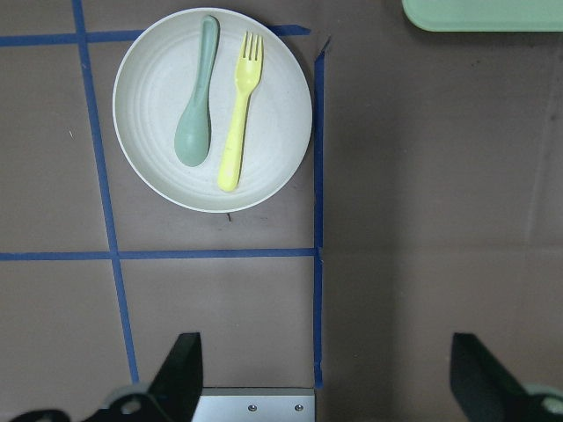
The image puts the surface at (326, 315) at a depth of 50.3 centimeters.
Measured from the camera, the surface at (62, 372) is 53.3 centimeters away.
From the lens, the surface at (98, 160) is about 45.5 centimeters away.
In the real scene, the surface at (326, 315) and the surface at (62, 372) are separated by 35.5 centimeters, point to point.
